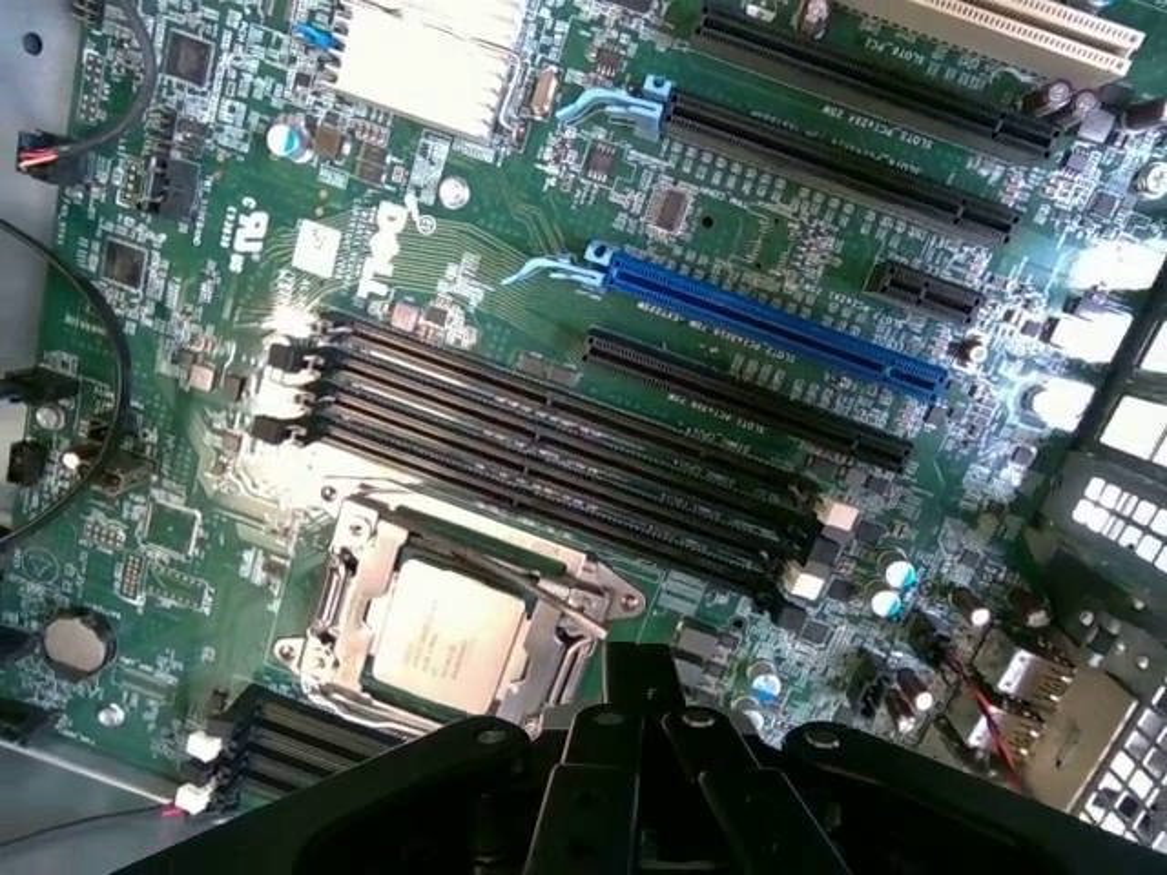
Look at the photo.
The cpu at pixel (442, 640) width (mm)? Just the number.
44
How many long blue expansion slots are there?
There is one long blue expansion slot.
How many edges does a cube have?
Twelve edges
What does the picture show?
A black gripper is held over a green Dell motherboard with a processor, memory slots and expansion slots inside a metal case.
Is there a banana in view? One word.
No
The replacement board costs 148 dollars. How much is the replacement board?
148 dollars
